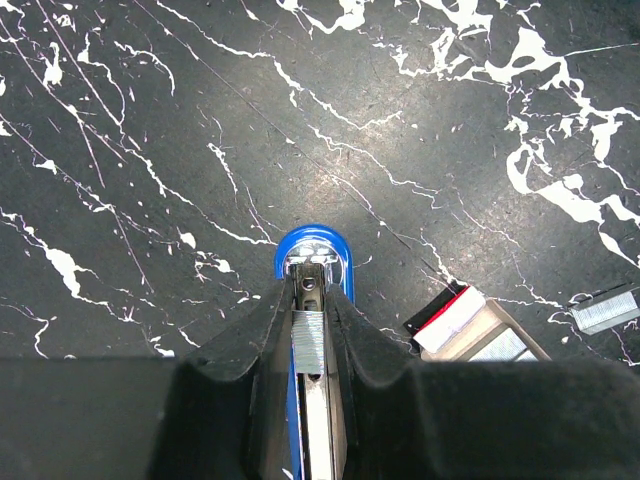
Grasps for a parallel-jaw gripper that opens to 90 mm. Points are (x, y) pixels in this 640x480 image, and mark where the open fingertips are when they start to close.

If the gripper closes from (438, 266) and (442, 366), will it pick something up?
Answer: No

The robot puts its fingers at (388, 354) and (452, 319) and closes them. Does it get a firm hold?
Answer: No

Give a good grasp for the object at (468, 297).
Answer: [[420, 289], [467, 339]]

